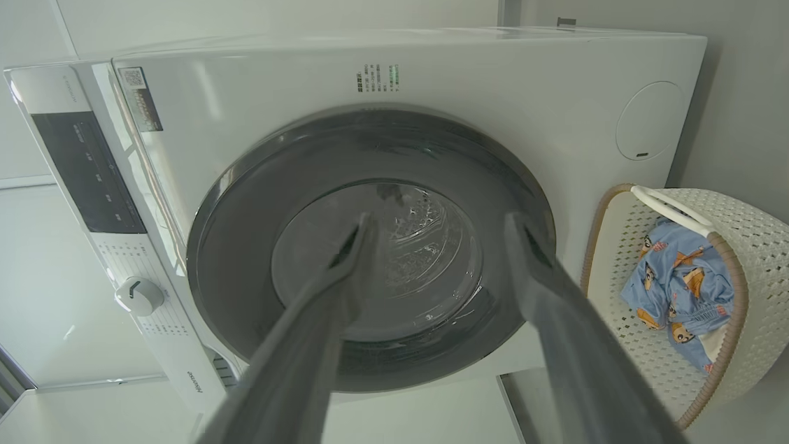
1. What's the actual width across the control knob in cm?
The physical width of the control knob comes out to 5.3 cm.
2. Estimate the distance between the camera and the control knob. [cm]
Measured from the camera, the control knob is 43.3 cm away.
